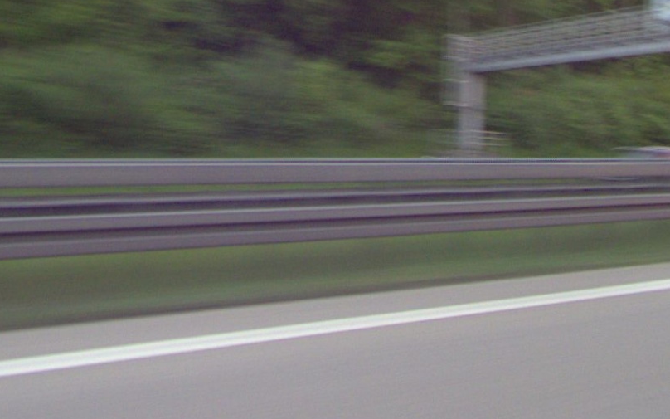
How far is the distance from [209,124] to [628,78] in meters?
40.9

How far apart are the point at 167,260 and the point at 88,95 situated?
81.3ft

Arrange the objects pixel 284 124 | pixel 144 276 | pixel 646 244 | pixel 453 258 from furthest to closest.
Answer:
pixel 284 124, pixel 646 244, pixel 453 258, pixel 144 276

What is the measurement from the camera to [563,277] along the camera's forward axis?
28.4ft

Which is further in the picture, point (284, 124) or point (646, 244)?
point (284, 124)

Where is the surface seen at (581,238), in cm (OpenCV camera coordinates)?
(309, 33, 1077)

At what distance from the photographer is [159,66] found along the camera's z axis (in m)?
35.8

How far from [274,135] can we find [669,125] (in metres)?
29.8

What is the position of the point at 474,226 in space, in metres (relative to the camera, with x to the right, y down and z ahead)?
(1.52, 0.16, 9.28)

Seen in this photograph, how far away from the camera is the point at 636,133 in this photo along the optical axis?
176ft

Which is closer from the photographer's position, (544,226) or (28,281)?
(28,281)

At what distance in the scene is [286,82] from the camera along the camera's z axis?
37.4m

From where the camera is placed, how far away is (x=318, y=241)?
8447mm

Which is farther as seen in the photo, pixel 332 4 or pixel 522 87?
pixel 522 87

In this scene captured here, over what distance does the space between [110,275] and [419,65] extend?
135ft

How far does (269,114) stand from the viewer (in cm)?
3770

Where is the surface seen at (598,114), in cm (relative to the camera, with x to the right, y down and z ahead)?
(1611, -570, 5193)

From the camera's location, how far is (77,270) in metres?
6.99

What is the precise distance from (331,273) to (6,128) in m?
26.2

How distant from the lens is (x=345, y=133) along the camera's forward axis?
4030 centimetres

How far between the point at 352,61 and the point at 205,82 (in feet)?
36.9

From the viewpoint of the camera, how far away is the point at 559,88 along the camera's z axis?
56.8 m

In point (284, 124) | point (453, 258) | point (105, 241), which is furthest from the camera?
point (284, 124)
